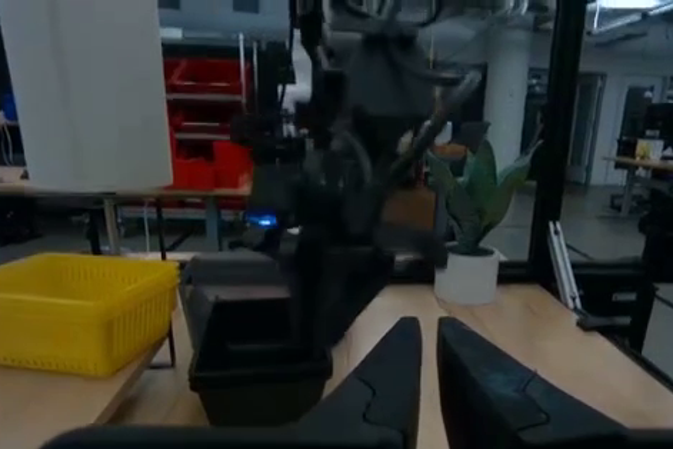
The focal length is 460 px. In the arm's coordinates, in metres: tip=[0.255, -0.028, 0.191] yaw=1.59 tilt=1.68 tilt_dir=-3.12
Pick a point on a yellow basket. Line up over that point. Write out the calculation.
Yellow basket: pixel (57, 312)
Going straight down, the gripper lands: below the image
Offset right in the image ≈ -0.283 m
Offset up in the image ≈ 0.255 m
Image right, in the arm's axes = (cos(yaw), sin(yaw)) = (cos(1.59), sin(1.59)) = (-0.019, 1.000)
Image up, in the arm's axes = (-sin(yaw), cos(yaw)) = (-1.000, -0.019)
Move = offset right × image right + offset up × image up = -0.283 × (-0.019, 1.000) + 0.255 × (-1.000, -0.019) = (-0.250, -0.288) m
Target = tip + move = (0.255, -0.028) + (-0.250, -0.288) = (0.005, -0.316) m
Distance to move = √((-0.250)² + (-0.288)²) = 0.381 m
Lined up before the move (within 0.02 m)? 0.381 ≥ 0.02, so no
